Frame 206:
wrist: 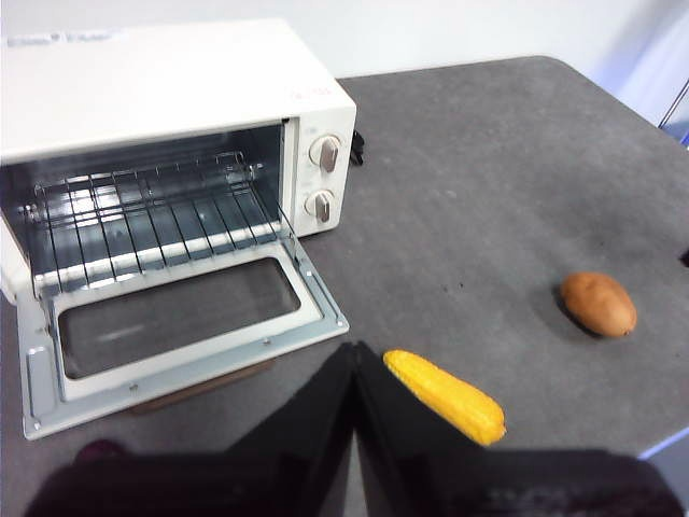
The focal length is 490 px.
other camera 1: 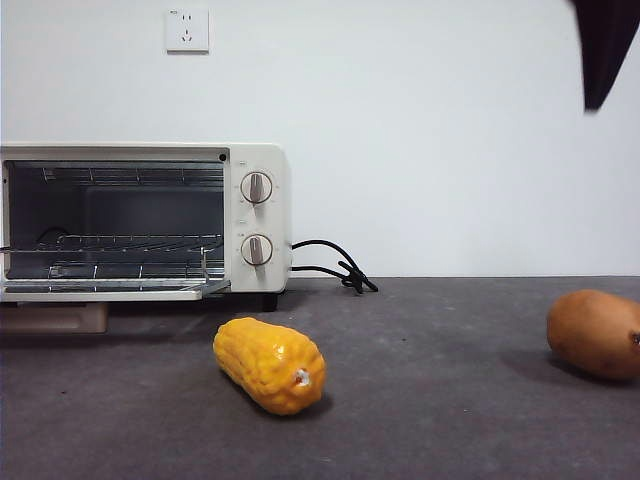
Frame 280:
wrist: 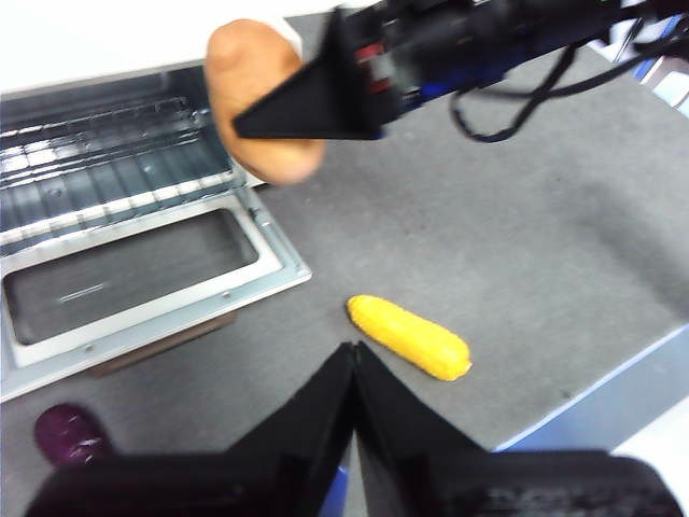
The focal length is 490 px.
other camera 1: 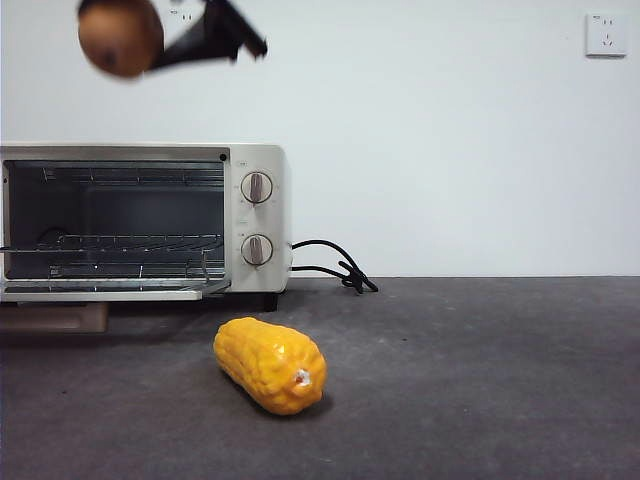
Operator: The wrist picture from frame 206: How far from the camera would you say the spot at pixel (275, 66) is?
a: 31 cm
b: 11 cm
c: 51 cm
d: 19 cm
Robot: c
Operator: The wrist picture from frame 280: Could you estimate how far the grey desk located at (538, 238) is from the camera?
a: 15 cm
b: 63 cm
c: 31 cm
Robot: b
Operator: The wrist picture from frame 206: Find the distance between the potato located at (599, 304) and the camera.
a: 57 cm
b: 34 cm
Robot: a
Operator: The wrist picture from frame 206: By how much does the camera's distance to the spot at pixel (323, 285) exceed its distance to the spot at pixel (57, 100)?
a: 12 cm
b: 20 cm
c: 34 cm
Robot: a
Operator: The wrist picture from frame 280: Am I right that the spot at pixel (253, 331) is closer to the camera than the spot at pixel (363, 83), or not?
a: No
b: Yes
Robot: a
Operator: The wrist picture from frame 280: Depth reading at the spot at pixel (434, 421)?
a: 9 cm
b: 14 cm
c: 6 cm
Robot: a
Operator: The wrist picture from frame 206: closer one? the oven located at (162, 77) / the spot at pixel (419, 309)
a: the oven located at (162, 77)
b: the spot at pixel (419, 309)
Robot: a
